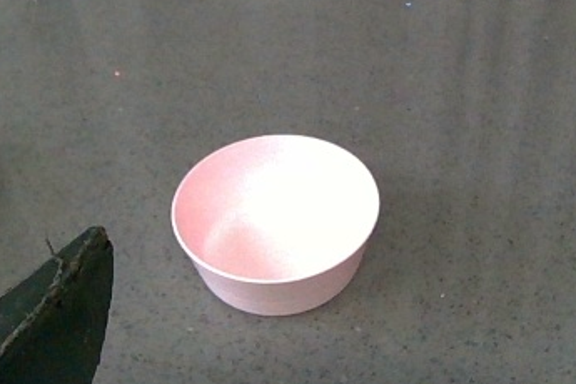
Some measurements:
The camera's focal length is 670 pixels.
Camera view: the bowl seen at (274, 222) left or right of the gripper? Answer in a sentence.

Relative to the end effector, the bowl seen at (274, 222) falls on the left.

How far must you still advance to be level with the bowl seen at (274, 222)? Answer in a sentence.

Counting only the direction the gripper points, the bowl seen at (274, 222) is ahead of the jaw tips by 259 millimeters.

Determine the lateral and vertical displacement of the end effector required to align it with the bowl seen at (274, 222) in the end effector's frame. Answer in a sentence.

The sideways and vertical offset from the gripper's axis to the bowl seen at (274, 222) is 47 millimeters to the left and 219 millimeters down.

